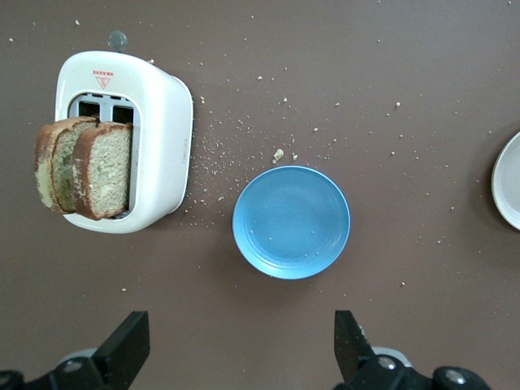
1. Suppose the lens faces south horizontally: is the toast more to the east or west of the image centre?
east
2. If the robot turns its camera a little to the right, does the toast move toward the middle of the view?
no
